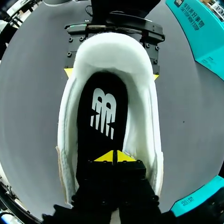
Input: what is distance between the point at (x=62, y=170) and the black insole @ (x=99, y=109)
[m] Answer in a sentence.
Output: As the crow flies, the point at (x=62, y=170) to the black insole @ (x=99, y=109) is 0.075 m.
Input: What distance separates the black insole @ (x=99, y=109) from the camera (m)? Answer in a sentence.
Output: From the viewpoint of this photo, the black insole @ (x=99, y=109) is 0.113 m away.
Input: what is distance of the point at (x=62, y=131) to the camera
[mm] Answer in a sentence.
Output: In this image, the depth of the point at (x=62, y=131) is roughly 71 mm.
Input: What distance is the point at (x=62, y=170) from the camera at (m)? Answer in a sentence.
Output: Looking through the camera, the point at (x=62, y=170) is about 0.064 m away.
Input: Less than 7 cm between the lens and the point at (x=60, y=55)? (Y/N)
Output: N.
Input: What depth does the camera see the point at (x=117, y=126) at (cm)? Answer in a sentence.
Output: From the lens, the point at (x=117, y=126) is about 11.8 cm away.
